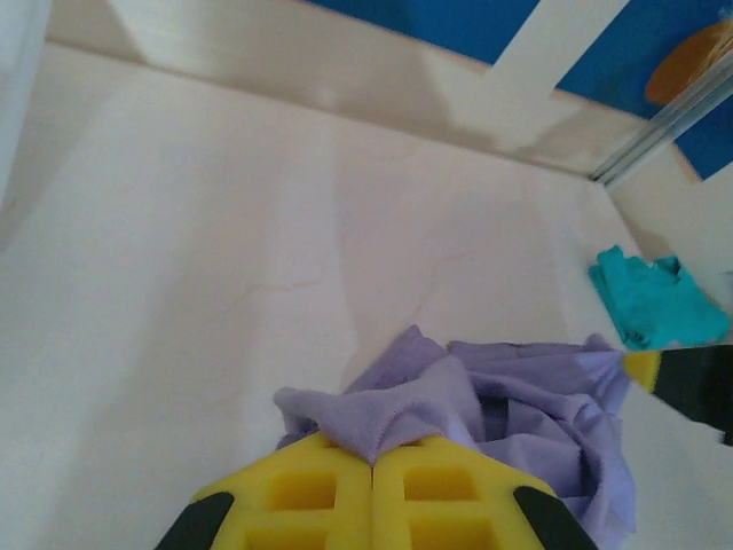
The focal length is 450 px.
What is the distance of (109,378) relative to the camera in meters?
0.34

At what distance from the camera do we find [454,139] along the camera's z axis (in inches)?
29.17

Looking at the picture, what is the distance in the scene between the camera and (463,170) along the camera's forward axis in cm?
69.6

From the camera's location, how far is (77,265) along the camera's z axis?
1.229ft

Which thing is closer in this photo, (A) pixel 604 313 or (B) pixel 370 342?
(B) pixel 370 342

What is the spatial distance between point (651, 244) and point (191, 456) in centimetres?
84.6

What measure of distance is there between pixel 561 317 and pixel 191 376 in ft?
1.56

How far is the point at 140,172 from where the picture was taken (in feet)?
1.47

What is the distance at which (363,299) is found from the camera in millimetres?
484

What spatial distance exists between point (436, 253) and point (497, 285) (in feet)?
0.31

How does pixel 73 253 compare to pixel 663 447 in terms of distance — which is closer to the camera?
pixel 73 253

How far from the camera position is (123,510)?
0.992ft

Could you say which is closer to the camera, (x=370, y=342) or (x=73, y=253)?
(x=73, y=253)

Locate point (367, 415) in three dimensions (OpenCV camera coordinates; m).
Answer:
(0.000, 0.026, 0.082)

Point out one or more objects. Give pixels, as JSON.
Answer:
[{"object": "t-shirt", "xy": [504, 401]}]

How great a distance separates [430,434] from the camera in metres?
0.08

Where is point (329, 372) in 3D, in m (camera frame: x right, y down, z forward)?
(-0.035, 0.092, 0.422)

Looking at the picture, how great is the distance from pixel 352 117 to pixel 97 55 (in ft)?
1.05
